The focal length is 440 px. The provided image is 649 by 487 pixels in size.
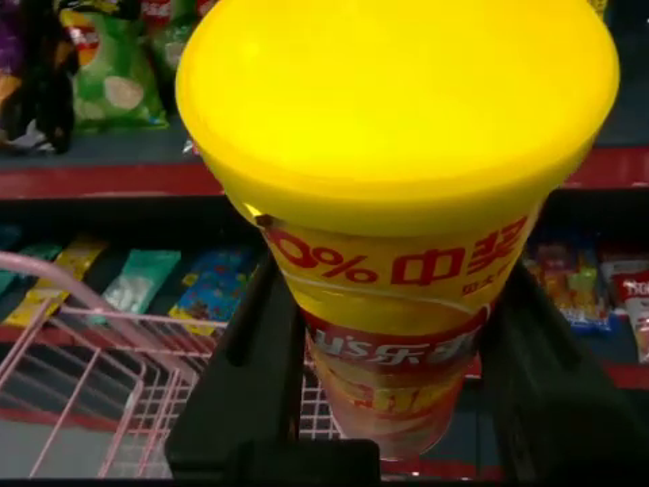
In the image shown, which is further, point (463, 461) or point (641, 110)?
point (463, 461)

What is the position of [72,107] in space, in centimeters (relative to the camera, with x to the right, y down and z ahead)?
(-39.4, -21.3, 71.7)

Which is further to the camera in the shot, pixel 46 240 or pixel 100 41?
pixel 46 240

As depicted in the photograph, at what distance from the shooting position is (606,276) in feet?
2.515

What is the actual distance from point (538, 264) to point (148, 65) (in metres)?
0.739

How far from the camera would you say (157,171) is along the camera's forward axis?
590mm

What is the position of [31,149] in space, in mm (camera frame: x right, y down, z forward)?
(-435, -140, 684)

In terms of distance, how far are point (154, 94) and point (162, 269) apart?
47.2 cm

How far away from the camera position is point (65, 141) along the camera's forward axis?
2.279 feet

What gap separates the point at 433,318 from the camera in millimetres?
72

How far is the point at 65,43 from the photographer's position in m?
0.681

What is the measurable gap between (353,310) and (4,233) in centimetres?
149.3

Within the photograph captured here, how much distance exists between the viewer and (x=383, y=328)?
0.075m

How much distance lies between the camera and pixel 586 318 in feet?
2.300

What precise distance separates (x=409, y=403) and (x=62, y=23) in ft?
2.430

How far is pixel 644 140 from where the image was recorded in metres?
0.403

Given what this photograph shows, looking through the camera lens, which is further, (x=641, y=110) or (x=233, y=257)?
(x=233, y=257)
